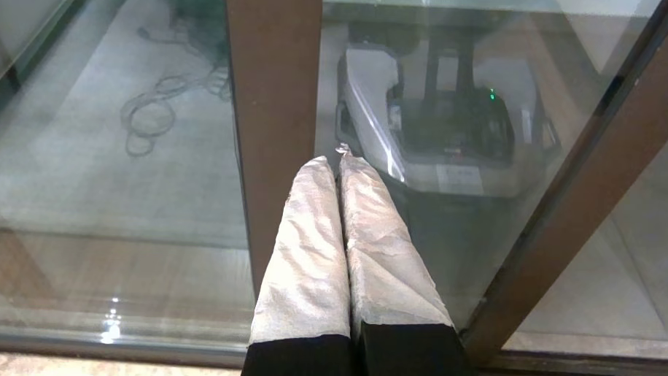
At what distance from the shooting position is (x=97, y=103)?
58.4 centimetres

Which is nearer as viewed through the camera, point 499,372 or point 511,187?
point 511,187

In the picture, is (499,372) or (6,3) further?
(499,372)

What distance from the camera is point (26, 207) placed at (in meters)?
0.750

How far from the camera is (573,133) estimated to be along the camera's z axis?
60.6cm

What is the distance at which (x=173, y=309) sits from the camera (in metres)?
1.008

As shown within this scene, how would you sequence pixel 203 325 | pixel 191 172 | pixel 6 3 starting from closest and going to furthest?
pixel 6 3 < pixel 191 172 < pixel 203 325

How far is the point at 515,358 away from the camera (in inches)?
44.58

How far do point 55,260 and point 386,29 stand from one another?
30.21 inches

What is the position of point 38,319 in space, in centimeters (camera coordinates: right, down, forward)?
(-71.1, 31.6, 106.5)

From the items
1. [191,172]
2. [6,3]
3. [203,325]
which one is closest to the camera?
[6,3]

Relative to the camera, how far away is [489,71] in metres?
0.542

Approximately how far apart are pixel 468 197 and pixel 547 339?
58.4 centimetres

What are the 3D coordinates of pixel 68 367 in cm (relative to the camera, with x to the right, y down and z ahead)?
(-64.6, 43.7, 108.1)

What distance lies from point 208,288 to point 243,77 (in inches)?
23.52

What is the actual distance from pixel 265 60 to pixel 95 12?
0.209 metres

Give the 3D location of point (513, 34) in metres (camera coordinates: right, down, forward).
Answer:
(0.183, -0.158, 0.508)

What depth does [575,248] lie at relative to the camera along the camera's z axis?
0.757m

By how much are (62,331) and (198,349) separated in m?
0.337

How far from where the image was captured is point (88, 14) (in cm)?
49.0

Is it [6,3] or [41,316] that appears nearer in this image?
[6,3]

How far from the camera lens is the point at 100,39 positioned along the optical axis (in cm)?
51.5

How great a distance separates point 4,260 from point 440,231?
830 mm
